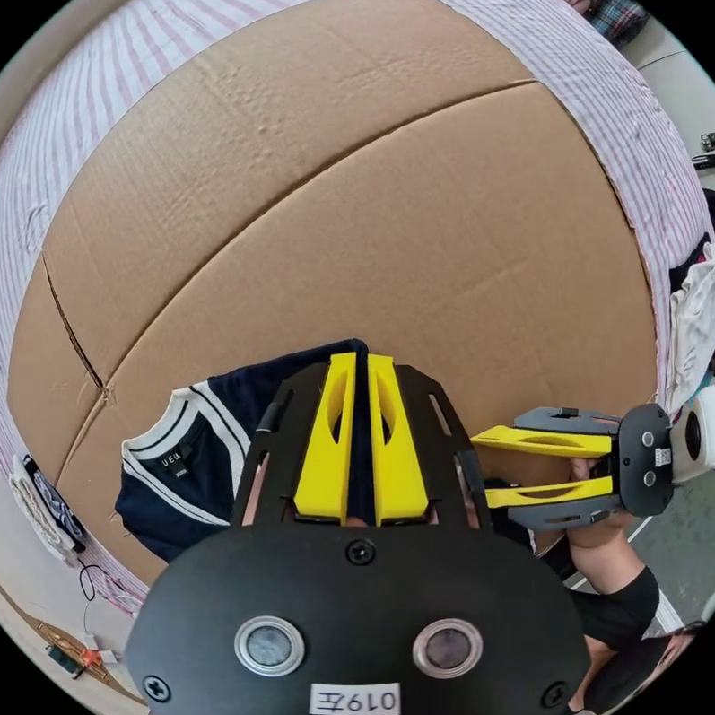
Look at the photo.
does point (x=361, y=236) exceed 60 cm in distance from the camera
Nope.
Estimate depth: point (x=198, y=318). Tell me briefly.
The depth is 23.7 cm.
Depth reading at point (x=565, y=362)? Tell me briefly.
25.9 cm, roughly.
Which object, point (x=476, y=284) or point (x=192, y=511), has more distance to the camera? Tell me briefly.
Point (x=192, y=511) is deeper.
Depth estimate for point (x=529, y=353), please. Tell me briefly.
That's 25.5 cm.
